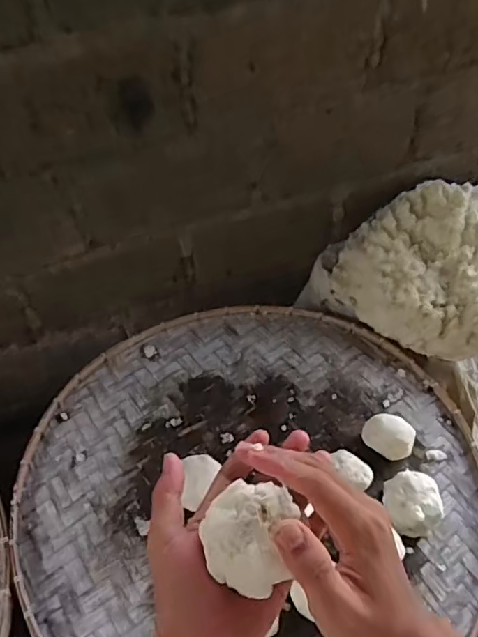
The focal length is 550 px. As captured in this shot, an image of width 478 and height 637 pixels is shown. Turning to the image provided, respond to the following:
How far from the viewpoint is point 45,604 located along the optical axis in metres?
0.724

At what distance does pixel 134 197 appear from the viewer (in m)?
0.955

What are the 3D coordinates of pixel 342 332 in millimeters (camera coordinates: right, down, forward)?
(196, 27, 1046)

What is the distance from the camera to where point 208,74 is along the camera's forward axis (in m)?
0.854

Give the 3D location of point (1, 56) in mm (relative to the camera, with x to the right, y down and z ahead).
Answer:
(-304, -334, 724)

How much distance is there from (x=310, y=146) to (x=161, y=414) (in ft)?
1.796

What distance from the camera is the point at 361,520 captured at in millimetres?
324

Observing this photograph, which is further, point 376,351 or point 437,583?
point 376,351

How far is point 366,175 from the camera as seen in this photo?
109.6cm

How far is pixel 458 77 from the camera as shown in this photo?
1007mm

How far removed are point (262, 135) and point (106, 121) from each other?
0.267 metres

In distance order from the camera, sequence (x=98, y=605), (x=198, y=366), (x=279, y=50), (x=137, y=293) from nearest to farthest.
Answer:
(x=98, y=605)
(x=279, y=50)
(x=198, y=366)
(x=137, y=293)

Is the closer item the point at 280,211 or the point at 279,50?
the point at 279,50

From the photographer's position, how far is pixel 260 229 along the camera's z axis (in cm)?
110.4

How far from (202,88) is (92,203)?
25.5 centimetres

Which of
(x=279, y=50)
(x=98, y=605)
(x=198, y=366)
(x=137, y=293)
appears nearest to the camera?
(x=98, y=605)

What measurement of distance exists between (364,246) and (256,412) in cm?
37.9

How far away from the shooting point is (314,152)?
1022mm

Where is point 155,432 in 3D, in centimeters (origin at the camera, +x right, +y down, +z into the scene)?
(-13.8, 19.1, 90.8)

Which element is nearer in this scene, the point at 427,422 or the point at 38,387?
the point at 427,422

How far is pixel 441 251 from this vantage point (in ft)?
3.351

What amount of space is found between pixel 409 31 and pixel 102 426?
0.810 meters

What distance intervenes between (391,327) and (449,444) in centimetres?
23.5
